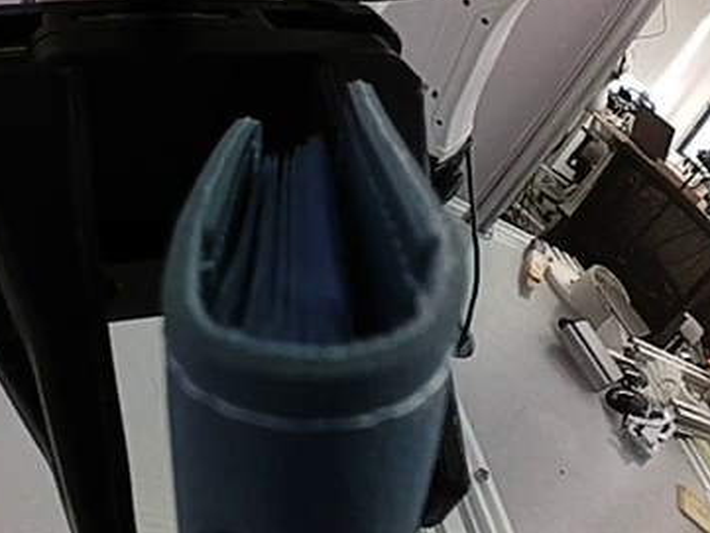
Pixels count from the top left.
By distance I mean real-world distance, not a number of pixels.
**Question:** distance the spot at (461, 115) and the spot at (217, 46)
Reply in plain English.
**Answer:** Roughly 0.436 m.

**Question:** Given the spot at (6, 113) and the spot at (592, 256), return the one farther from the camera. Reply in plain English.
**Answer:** The spot at (592, 256), by depth.

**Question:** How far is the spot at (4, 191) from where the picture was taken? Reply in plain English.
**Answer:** About 0.085 m from the camera.

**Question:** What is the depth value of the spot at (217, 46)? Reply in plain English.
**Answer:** Approximately 0.115 m.

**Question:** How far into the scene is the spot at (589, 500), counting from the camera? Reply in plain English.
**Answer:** Estimated at 0.562 m.

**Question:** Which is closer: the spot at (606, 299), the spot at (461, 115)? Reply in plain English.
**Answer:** The spot at (461, 115).

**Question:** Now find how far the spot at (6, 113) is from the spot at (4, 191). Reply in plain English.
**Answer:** roughly 0.014 m

